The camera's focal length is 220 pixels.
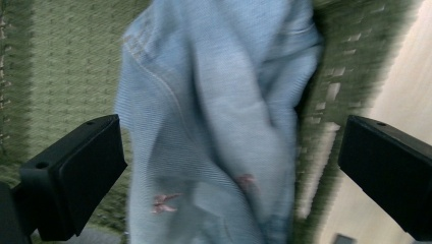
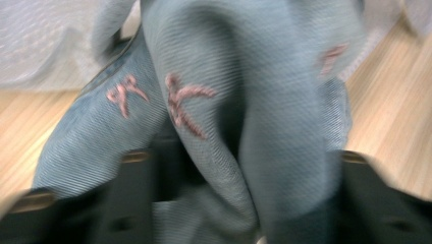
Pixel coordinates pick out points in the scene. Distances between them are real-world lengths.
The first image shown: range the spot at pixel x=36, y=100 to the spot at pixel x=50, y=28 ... 10 cm
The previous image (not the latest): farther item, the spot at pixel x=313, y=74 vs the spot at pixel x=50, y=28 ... The spot at pixel x=50, y=28
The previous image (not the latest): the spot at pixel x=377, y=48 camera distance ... 13 cm
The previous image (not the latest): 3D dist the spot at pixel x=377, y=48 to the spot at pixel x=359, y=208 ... 19 cm
